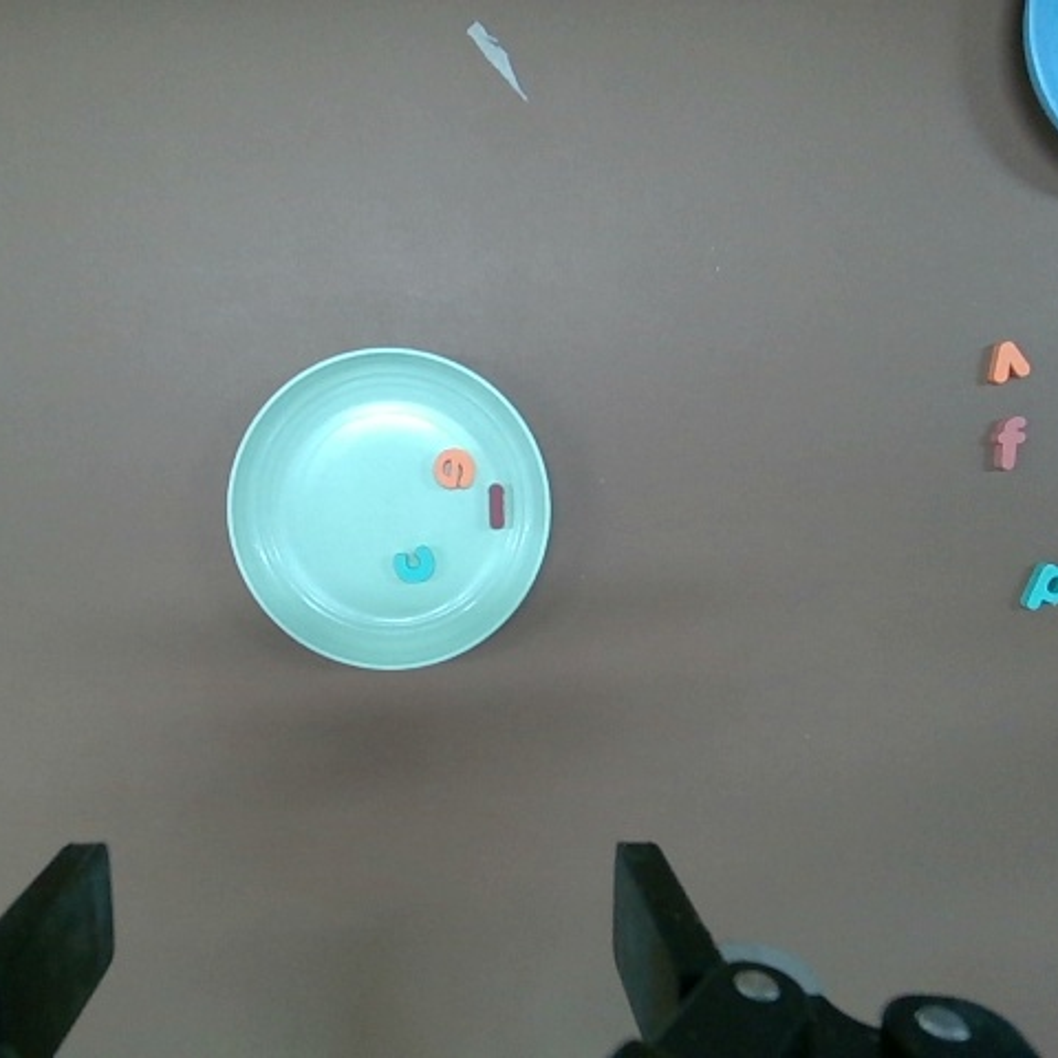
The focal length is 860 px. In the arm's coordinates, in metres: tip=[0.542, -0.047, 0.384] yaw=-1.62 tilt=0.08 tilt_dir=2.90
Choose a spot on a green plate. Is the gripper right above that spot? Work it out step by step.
Green plate: at (371, 545)
Where the gripper would land: (412, 537)
Error right in the image ≈ -0.026 m
Error up in the image ≈ -0.004 m
Image right, in the arm's axes = (cos(yaw), sin(yaw)) = (cos(-1.62), sin(-1.62)) = (-0.049, -0.999)
Image up, in the arm's axes = (-sin(yaw), cos(yaw)) = (0.999, -0.049)
Move = error right × image right + error up × image up = -0.026 × (-0.049, -0.999) + (-0.004) × (0.999, -0.049) = (-0.003, 0.026) m
Target = tip + move = (0.542, -0.047) + (-0.003, 0.026) = (0.539, -0.021) m
Distance to move = √((-0.003)² + 0.026²) = 0.026 m
Lined up (within 0.02 m)? 0.026 ≥ 0.02, so no
